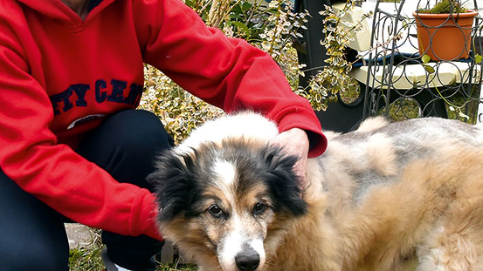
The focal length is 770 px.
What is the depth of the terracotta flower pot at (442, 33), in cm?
437.1
